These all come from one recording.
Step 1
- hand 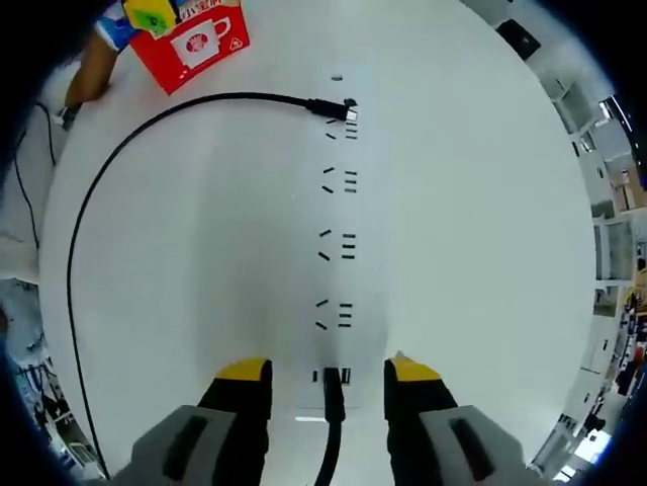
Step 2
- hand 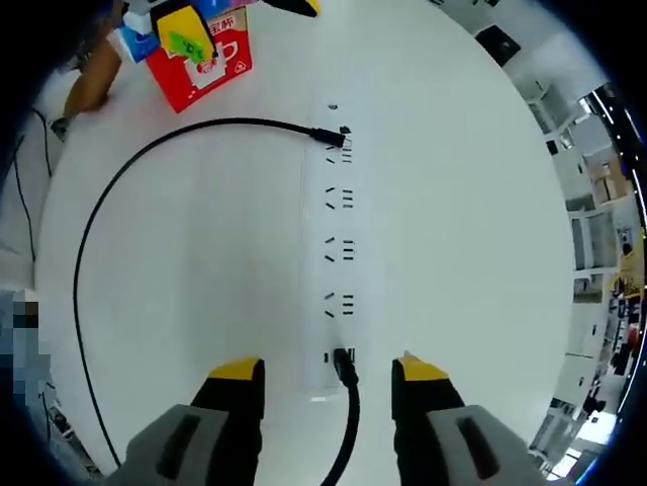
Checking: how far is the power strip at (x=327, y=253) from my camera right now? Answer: 0.166 m
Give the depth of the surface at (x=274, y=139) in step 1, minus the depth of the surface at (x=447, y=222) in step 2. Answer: -0.051 m
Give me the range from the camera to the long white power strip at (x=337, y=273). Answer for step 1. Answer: 0.131 m
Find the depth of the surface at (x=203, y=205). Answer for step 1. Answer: 0.128 m
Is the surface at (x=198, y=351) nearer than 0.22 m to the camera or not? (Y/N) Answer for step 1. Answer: Y
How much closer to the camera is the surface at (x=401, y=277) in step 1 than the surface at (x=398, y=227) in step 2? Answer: 0.043 m
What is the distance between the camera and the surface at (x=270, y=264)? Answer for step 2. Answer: 0.160 m
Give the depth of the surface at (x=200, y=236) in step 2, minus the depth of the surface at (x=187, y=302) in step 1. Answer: 0.030 m
